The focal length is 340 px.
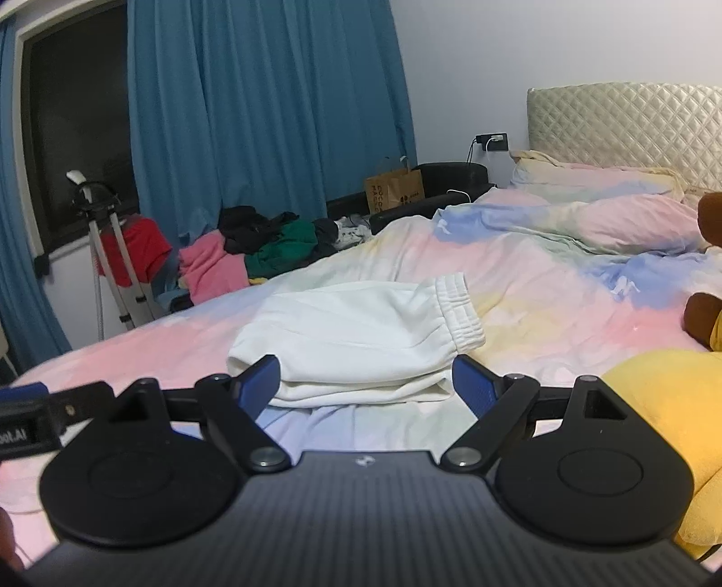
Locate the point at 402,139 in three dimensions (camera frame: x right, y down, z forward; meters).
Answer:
(0.195, -0.799, 1.742)

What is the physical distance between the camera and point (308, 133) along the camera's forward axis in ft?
5.10

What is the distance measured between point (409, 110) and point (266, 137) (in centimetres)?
79.2

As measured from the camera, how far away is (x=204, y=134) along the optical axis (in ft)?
4.61

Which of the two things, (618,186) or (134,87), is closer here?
(618,186)

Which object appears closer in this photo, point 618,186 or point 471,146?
point 618,186

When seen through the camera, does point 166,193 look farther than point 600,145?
Yes

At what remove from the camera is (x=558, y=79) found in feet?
3.27

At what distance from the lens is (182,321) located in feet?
2.13

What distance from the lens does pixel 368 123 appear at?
1658mm

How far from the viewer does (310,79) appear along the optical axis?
4.854ft

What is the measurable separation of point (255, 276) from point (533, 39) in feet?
5.05

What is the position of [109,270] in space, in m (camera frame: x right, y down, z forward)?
(-1.031, -0.051, 1.052)

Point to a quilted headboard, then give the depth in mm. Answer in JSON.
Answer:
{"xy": [632, 122], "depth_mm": 808}

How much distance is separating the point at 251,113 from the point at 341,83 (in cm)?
49.0

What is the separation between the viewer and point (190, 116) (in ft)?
4.47

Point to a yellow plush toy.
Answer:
(668, 407)

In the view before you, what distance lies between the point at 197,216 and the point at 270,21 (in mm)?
1108

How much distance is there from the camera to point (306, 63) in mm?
1445
